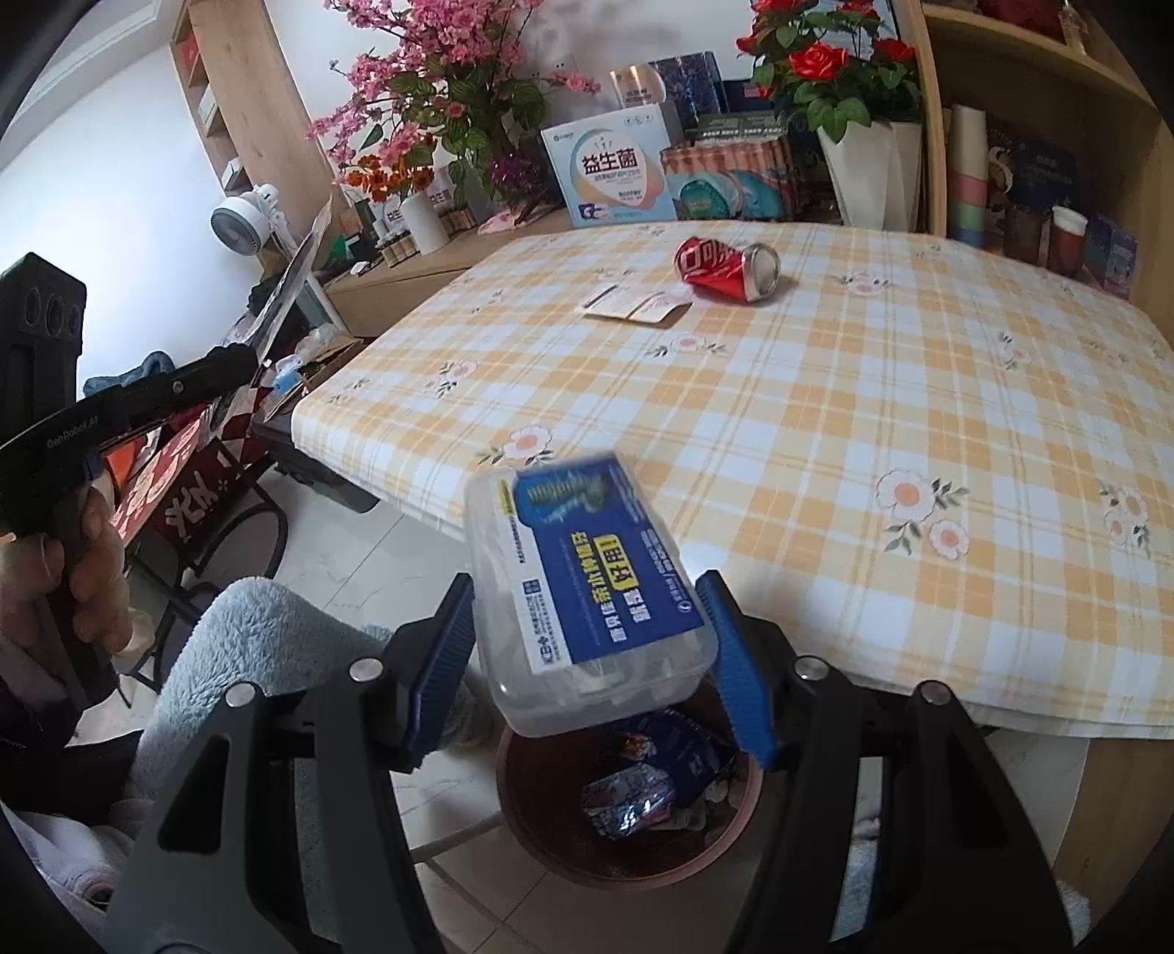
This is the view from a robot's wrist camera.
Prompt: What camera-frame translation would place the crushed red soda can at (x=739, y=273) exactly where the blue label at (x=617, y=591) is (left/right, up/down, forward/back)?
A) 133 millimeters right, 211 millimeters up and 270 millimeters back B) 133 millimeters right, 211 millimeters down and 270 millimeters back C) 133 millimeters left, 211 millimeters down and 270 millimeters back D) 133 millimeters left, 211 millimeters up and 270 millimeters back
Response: C)

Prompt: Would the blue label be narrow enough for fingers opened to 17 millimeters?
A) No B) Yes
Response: A)

